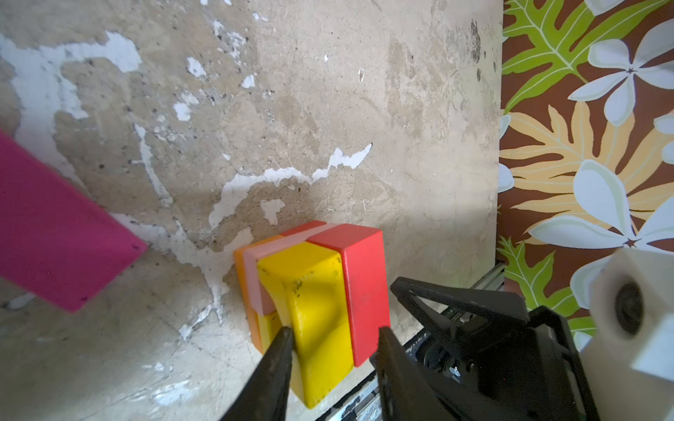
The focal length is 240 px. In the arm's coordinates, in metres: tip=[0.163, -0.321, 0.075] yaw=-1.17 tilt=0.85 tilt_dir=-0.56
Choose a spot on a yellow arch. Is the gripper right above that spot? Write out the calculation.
Yellow arch: at (313, 309)
Spot straight below the gripper: (320, 336)
Error right in the picture ≈ -0.004 m
Error up in the picture ≈ 0.011 m
Picture right, in the arm's axes = (cos(yaw), sin(yaw)) = (cos(-1.17), sin(-1.17)) = (0.390, -0.921)
Picture up, in the arm's axes = (-sin(yaw), cos(yaw)) = (0.921, 0.390)
Move = error right · picture right + error up · picture up = -0.004 · (0.390, -0.921) + 0.011 · (0.921, 0.390) = (0.009, 0.008) m
New position = tip + move = (0.163, -0.321) + (0.009, 0.008) = (0.172, -0.313) m
Length of the move = √(0.009² + 0.008²) = 0.012 m
Lined up (within 0.02 m)? 0.012 < 0.02, so yes
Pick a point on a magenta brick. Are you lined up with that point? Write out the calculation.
Magenta brick: at (54, 233)
Spot straight below the gripper: (320, 336)
Error right in the picture ≈ -0.077 m
Error up in the picture ≈ 0.044 m
Picture right, in the arm's axes = (cos(yaw), sin(yaw)) = (cos(-1.17), sin(-1.17)) = (0.390, -0.921)
Picture up, in the arm's axes = (-sin(yaw), cos(yaw)) = (0.921, 0.390)
Move = error right · picture right + error up · picture up = -0.077 · (0.390, -0.921) + 0.044 · (0.921, 0.390) = (0.010, 0.088) m
New position = tip + move = (0.163, -0.321) + (0.010, 0.088) = (0.173, -0.233) m
Length of the move = √(0.010² + 0.088²) = 0.089 m
Lined up (within 0.02 m)? 0.089 ≥ 0.02, so no
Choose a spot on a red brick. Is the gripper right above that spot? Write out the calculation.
Red brick: at (364, 284)
Spot straight below the gripper: (320, 336)
Error right in the picture ≈ 0.027 m
Error up in the picture ≈ 0.015 m
Picture right, in the arm's axes = (cos(yaw), sin(yaw)) = (cos(-1.17), sin(-1.17)) = (0.390, -0.921)
Picture up, in the arm's axes = (-sin(yaw), cos(yaw)) = (0.921, 0.390)
Move = error right · picture right + error up · picture up = 0.027 · (0.390, -0.921) + 0.015 · (0.921, 0.390) = (0.024, -0.019) m
New position = tip + move = (0.163, -0.321) + (0.024, -0.019) = (0.187, -0.340) m
Length of the move = √(0.024² + (-0.019)²) = 0.031 m
Lined up (within 0.02 m)? 0.031 ≥ 0.02, so no
